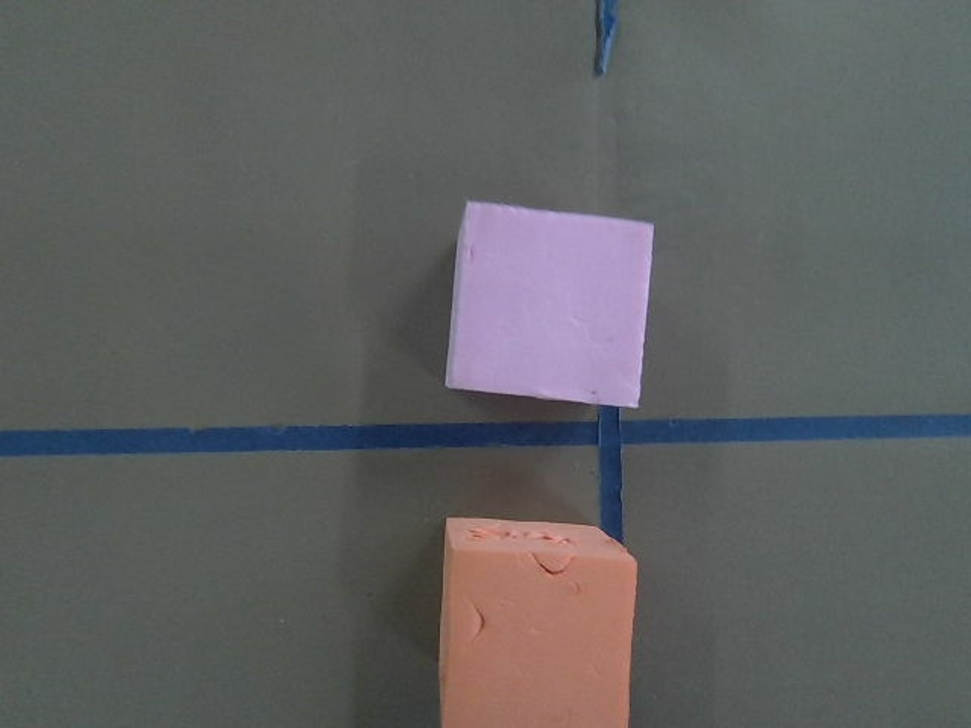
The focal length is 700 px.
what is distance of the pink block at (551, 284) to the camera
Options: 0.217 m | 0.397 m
0.217 m
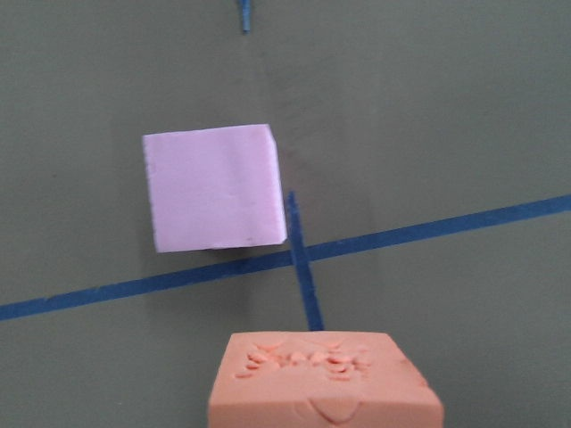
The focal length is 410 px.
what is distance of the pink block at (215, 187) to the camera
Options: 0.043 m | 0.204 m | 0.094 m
0.204 m
